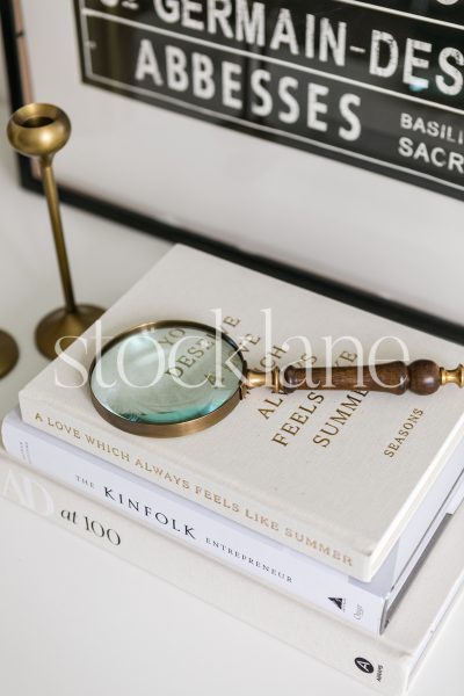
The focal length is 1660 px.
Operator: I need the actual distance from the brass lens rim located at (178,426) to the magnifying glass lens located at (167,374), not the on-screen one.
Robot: 5.4 centimeters
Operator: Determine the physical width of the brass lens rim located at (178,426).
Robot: 9.6 centimeters
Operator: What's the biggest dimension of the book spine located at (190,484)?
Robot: 23.4 centimeters
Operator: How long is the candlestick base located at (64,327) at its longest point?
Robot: 5.3 centimeters
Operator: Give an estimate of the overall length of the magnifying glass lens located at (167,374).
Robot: 9.7 centimeters
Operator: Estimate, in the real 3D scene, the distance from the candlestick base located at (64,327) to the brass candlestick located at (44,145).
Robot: 16.7 centimeters
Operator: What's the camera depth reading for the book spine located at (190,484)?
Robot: 100.1 centimeters
